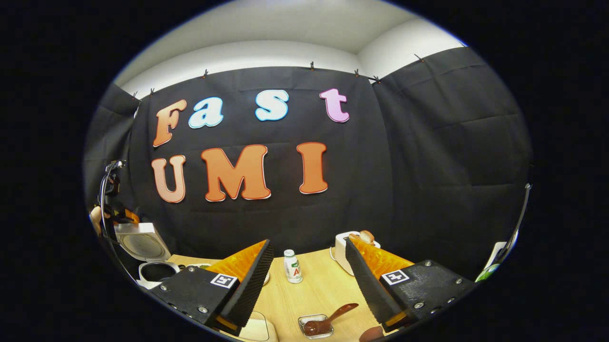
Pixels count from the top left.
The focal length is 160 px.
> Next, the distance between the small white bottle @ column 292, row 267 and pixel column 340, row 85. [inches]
48.6 in.
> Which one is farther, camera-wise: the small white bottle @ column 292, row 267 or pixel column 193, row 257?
Pixel column 193, row 257.
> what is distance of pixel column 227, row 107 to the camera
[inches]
28.3 in.
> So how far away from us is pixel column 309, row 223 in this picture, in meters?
0.845 m.
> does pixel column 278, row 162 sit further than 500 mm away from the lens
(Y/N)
Y.
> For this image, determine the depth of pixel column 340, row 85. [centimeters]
90.2 cm.
